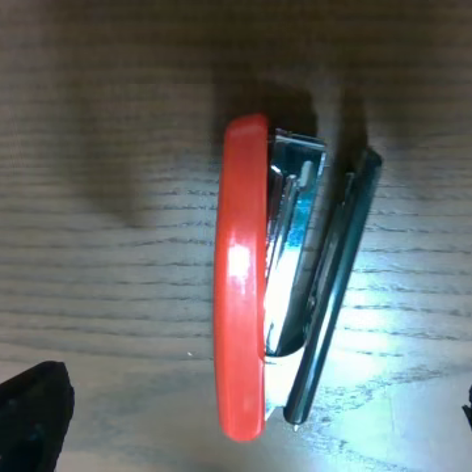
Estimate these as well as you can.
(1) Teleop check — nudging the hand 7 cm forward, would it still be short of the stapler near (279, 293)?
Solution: nope
